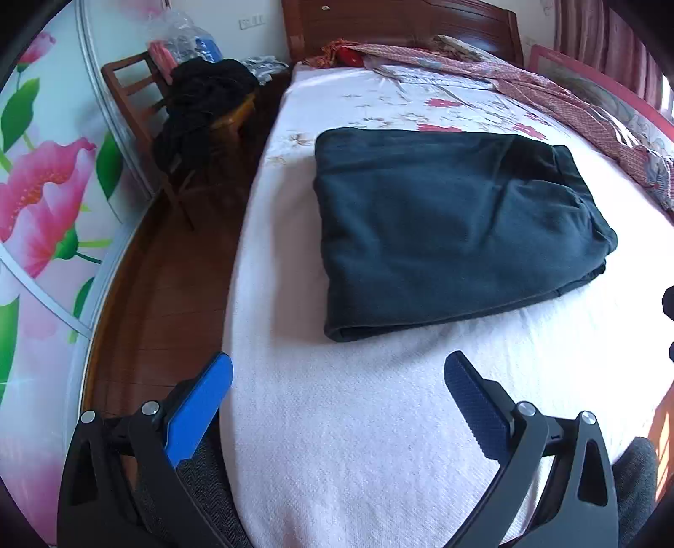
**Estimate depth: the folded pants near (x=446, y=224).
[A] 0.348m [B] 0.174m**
B

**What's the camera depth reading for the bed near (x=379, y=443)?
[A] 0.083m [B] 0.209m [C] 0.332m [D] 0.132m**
D

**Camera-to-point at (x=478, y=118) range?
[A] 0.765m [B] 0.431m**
B

